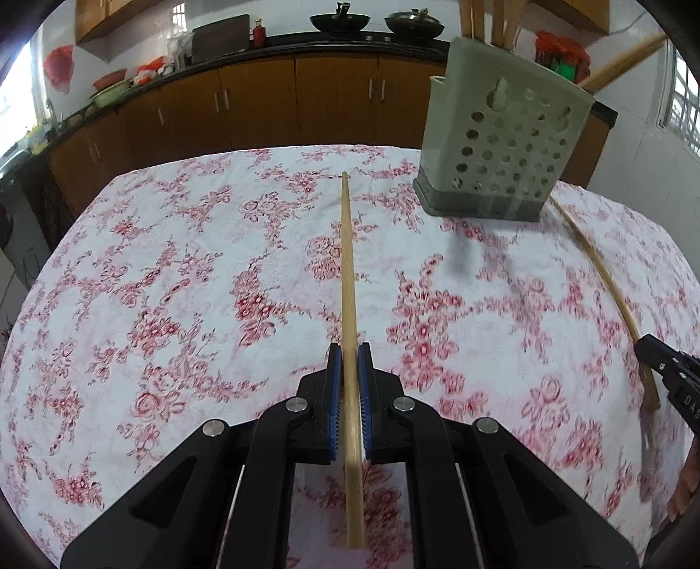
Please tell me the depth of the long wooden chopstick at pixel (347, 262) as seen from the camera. Looks like 16.0 centimetres.
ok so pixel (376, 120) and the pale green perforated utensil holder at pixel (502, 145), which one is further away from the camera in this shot Pixel (376, 120), it's more distant.
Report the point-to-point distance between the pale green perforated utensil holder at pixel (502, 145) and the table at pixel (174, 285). 25.0 centimetres or so.
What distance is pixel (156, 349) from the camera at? Maybe 12.4 centimetres.
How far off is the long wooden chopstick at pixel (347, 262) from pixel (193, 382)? Straight line: 11.0 centimetres.
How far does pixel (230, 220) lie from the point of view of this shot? About 19.5 centimetres from the camera.
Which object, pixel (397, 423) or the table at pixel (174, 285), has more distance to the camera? It would be the table at pixel (174, 285).
